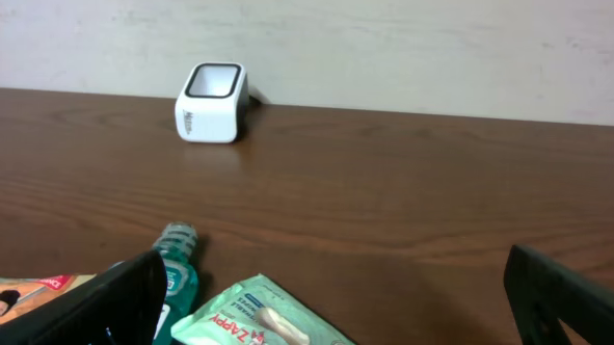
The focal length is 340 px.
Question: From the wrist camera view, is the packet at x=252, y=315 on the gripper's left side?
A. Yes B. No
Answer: A. Yes

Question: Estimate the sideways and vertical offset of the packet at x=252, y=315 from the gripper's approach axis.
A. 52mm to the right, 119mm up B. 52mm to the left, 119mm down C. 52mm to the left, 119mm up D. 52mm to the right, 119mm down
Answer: B. 52mm to the left, 119mm down

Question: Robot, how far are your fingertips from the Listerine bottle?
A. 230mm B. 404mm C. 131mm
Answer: A. 230mm

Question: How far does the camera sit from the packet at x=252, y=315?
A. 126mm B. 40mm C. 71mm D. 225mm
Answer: D. 225mm

